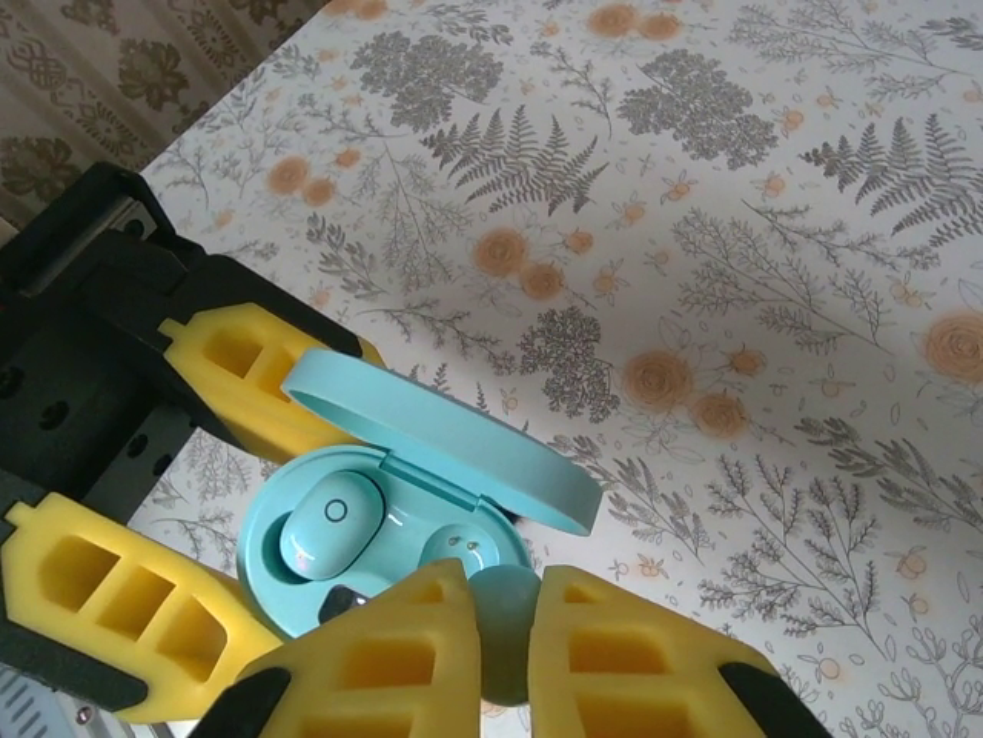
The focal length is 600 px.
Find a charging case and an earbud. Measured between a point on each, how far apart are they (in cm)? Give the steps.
Charging case: pixel (404, 431), depth ≈ 8.7 cm
Earbud: pixel (335, 521), depth ≈ 10.8 cm
Offset across the image ≈ 2.5 cm
Depth offset = 10.8 - 8.7 = 2.1 cm
Distance = √(offset across the image² + depth offset²) = √(2.5² + 2.1²) = 3.3 cm
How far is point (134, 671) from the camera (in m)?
0.10
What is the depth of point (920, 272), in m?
0.36
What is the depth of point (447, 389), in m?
0.40
